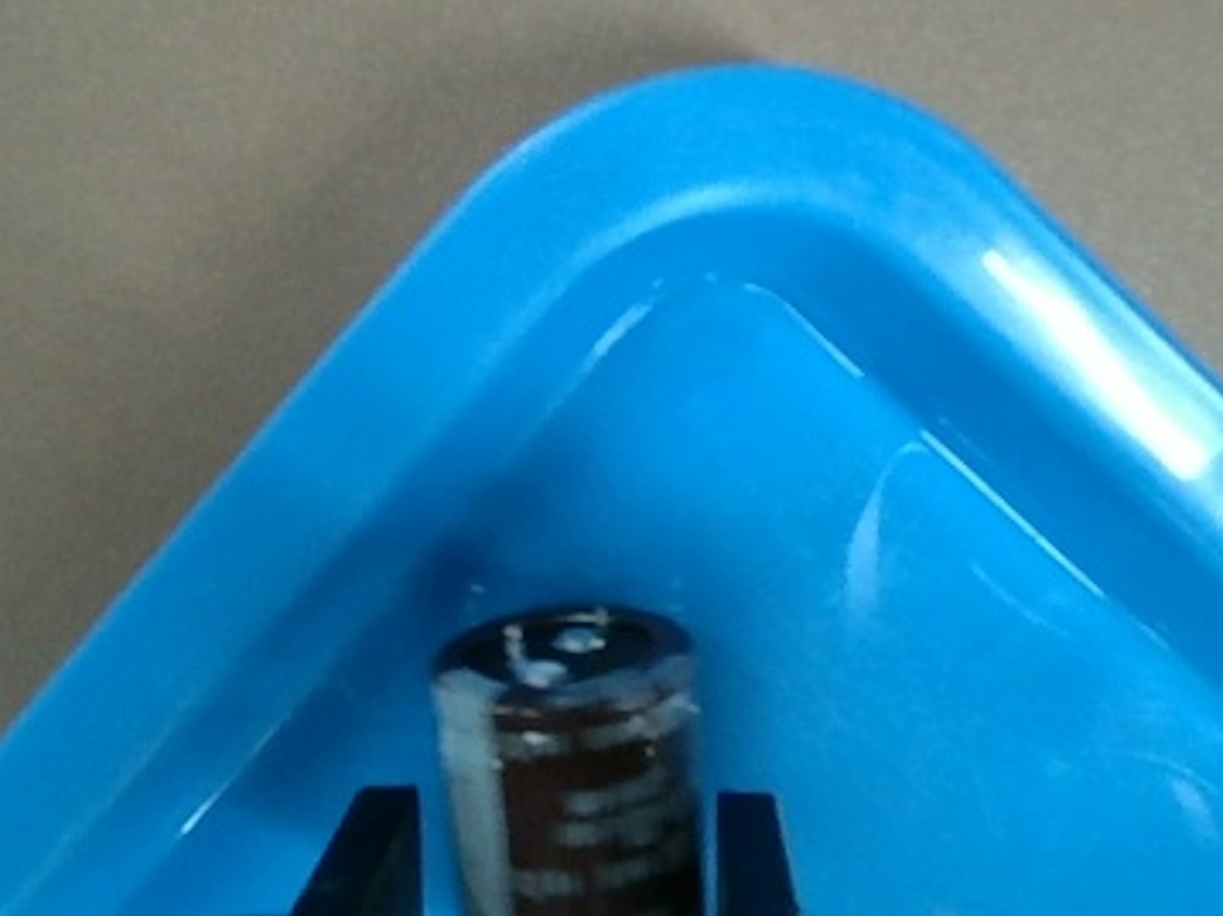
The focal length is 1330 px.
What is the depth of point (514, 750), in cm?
14.0
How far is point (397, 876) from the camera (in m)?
0.149
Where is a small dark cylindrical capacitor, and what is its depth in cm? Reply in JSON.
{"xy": [572, 702], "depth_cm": 13.9}
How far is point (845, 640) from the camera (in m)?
0.166
